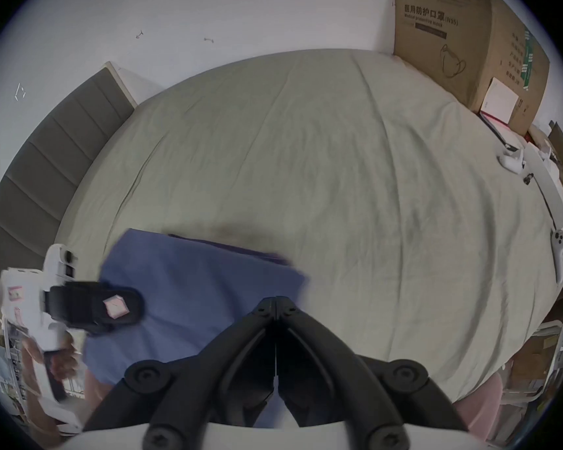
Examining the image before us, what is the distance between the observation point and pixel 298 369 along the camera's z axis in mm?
65

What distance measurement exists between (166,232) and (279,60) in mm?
744

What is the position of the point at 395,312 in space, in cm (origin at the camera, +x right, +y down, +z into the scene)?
(11.5, 8.7, 15.1)

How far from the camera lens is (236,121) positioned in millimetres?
333

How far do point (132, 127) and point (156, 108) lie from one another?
0.408 ft

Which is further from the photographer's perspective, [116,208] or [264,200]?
[116,208]

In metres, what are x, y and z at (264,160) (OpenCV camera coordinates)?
(-0.024, -0.095, 0.264)

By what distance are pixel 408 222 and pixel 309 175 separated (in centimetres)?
13.9

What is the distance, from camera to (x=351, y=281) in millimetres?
173

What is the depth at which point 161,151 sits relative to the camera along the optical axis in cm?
34.3

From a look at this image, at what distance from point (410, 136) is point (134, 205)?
1.693ft

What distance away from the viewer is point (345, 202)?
0.699 feet

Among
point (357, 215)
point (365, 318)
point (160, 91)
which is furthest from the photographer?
point (160, 91)

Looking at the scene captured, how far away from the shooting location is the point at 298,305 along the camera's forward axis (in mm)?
172

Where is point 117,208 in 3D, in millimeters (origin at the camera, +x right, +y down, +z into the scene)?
(-338, -33, 286)

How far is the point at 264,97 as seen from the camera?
0.371 m

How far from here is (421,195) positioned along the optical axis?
0.201m

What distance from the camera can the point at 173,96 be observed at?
559mm

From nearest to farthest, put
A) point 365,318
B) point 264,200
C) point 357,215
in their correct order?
point 365,318, point 357,215, point 264,200

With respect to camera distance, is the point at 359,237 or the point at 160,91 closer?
the point at 359,237

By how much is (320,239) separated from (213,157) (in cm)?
22.4

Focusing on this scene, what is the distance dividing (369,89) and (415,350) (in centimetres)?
50.4
